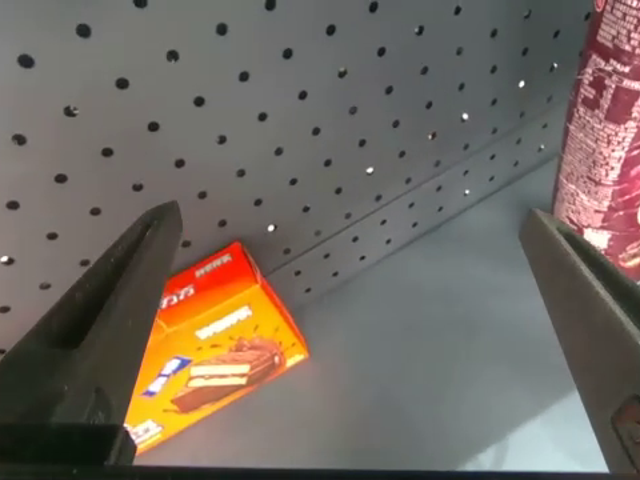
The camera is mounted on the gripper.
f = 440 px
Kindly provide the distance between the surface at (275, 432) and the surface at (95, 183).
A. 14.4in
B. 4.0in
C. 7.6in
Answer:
C
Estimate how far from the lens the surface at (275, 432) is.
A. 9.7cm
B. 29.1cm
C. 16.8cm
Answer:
B
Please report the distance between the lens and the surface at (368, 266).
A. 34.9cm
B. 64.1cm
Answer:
A
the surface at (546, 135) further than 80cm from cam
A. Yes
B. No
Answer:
B
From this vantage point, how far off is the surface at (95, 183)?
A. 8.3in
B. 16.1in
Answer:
A
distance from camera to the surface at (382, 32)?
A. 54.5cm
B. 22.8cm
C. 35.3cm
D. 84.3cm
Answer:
B
